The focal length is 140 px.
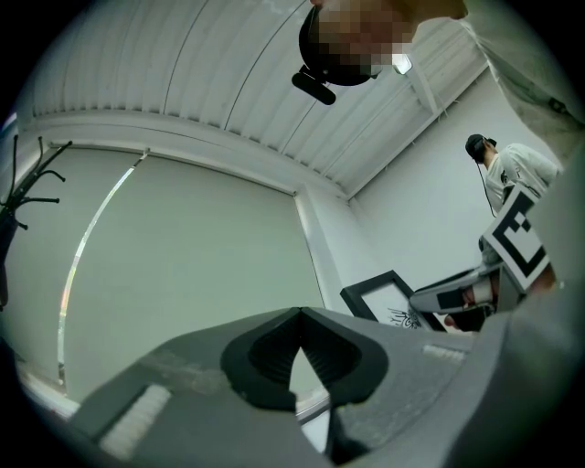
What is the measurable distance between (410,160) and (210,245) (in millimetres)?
2518

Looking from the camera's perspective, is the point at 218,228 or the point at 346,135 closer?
the point at 218,228

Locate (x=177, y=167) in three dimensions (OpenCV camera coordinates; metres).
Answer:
(-1.069, -0.626, 0.964)

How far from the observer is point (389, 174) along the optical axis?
1.68m

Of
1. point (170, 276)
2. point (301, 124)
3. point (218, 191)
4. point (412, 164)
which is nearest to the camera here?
point (170, 276)

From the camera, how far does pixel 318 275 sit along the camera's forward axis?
3.832 ft

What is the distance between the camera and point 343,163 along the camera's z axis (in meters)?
1.76

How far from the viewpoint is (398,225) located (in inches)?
59.87

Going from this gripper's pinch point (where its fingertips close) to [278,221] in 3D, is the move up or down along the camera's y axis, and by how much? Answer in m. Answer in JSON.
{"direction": "up", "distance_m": 0.188}

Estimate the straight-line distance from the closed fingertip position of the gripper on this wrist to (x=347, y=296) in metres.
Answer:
0.08

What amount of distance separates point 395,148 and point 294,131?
53.36 inches

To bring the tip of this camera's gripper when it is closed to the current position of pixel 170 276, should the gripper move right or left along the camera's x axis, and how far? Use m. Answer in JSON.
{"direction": "left", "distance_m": 0.673}

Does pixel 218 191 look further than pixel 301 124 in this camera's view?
No

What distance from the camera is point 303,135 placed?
138.6 cm

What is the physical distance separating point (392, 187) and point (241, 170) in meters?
1.96

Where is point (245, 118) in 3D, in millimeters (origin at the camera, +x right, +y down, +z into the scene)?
(-507, -1221, 1128)

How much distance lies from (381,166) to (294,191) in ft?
4.21

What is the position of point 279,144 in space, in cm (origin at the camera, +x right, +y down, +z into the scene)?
(-17.7, -107.4, 144.5)

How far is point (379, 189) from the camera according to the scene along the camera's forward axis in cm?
178.9

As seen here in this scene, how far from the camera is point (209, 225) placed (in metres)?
0.88

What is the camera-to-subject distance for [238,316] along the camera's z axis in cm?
66.4

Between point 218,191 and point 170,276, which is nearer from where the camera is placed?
point 170,276

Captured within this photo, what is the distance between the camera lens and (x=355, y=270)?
1.18 metres

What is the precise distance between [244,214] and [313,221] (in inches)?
26.25

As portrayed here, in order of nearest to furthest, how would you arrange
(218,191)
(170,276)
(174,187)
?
(170,276) → (174,187) → (218,191)

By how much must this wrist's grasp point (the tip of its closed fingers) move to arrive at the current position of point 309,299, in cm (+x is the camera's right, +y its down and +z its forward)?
(10.6, 43.0, 87.6)

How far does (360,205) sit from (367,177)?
433 mm
